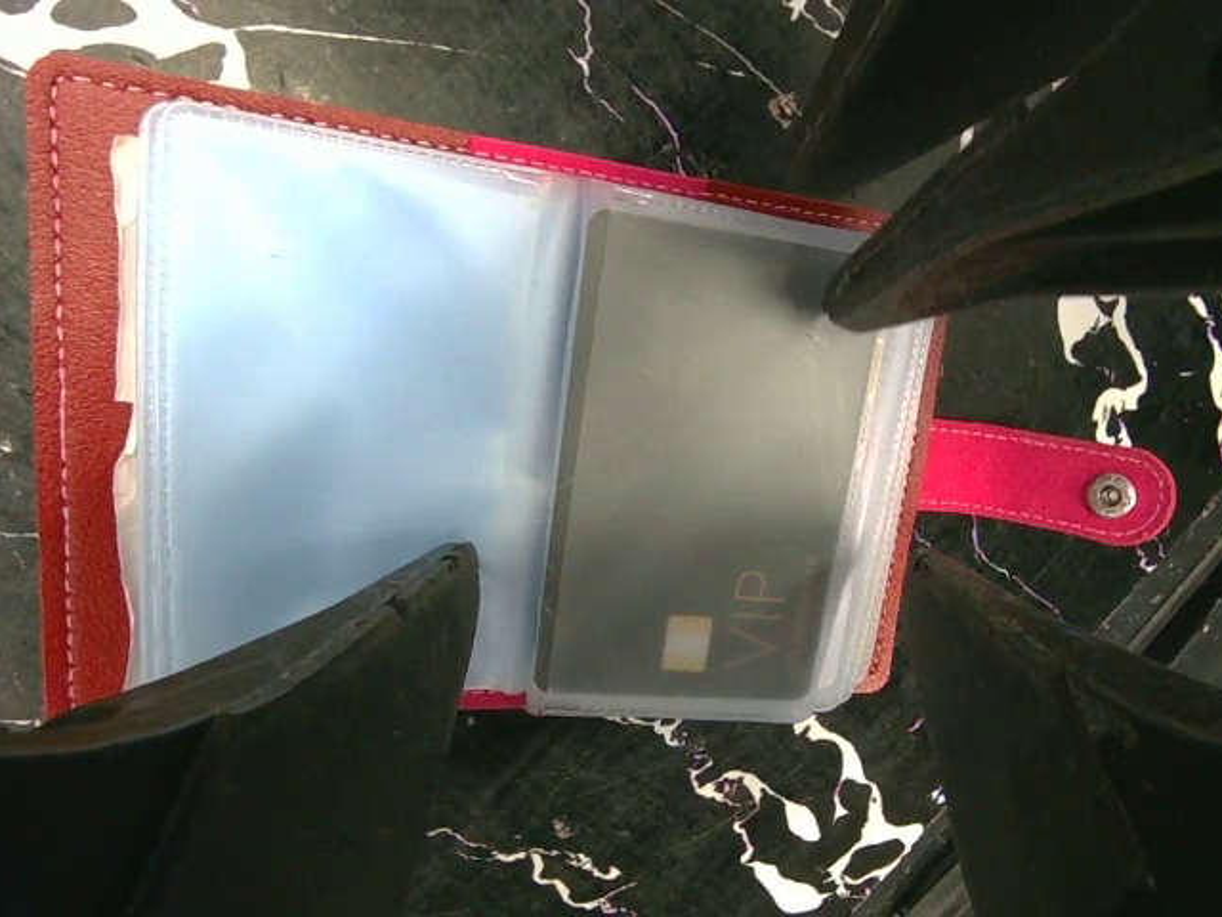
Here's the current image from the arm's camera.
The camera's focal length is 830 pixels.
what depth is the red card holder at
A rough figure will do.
Roughly 12cm.
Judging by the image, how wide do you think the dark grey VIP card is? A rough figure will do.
5cm, roughly.
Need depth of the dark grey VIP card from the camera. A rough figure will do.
The camera is 15cm from the dark grey VIP card.
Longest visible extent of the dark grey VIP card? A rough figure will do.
It's 8cm long.
